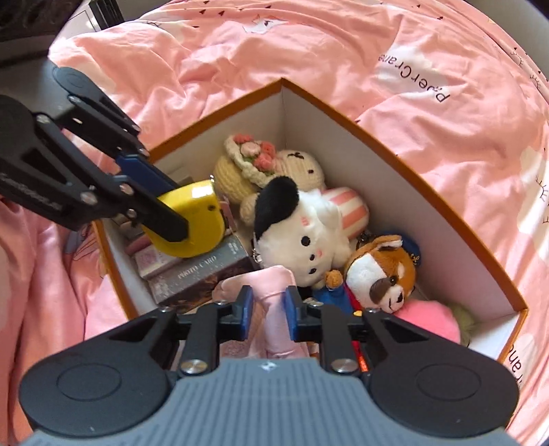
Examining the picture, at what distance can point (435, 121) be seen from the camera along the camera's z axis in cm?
29.1

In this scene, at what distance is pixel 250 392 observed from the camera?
0.151 ft

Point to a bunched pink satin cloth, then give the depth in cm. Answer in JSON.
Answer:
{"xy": [271, 291], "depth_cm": 13.7}

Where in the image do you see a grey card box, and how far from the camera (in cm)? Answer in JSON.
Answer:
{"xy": [202, 274], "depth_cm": 20.5}

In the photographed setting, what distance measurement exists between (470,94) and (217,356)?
46.6 cm

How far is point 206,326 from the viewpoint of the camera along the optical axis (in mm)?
80

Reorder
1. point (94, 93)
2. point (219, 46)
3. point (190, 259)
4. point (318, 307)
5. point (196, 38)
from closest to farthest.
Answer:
1. point (318, 307)
2. point (94, 93)
3. point (190, 259)
4. point (219, 46)
5. point (196, 38)

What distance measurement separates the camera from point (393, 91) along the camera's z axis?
35.1cm

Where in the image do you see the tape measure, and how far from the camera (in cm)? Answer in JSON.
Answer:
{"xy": [195, 219], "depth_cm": 15.7}

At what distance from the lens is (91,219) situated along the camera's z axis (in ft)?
0.320

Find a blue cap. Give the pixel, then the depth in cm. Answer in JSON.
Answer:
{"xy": [411, 248], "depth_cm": 20.1}

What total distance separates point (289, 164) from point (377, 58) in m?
0.341

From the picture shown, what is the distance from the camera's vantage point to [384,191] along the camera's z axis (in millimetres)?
204

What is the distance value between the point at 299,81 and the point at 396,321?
1.144 feet

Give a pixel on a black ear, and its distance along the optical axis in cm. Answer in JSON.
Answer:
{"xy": [278, 204], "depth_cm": 19.7}

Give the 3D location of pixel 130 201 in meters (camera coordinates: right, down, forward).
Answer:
(-0.072, -0.015, 0.119)

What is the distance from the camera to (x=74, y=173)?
0.094 meters

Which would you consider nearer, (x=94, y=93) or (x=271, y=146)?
(x=94, y=93)

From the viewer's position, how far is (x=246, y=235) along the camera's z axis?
9.79 inches

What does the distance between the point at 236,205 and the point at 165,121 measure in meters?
0.175

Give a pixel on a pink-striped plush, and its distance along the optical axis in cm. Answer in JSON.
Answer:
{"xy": [346, 206], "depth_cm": 22.1}

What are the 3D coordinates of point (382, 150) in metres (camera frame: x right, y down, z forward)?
(0.086, -0.062, 0.177)

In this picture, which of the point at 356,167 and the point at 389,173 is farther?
the point at 356,167
